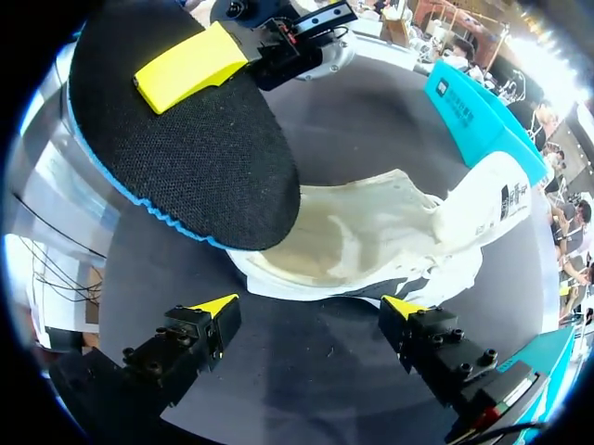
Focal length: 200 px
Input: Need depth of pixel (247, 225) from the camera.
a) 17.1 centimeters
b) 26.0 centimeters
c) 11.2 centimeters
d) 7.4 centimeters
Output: d
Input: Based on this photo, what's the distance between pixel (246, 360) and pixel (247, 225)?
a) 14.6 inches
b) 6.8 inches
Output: b
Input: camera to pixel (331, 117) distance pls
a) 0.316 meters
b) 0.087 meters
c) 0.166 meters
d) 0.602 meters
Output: a
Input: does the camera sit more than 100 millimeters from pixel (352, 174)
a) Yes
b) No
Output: a
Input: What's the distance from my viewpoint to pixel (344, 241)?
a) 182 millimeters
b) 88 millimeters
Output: a
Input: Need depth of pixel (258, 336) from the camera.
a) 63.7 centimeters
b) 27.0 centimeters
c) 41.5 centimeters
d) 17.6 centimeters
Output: d
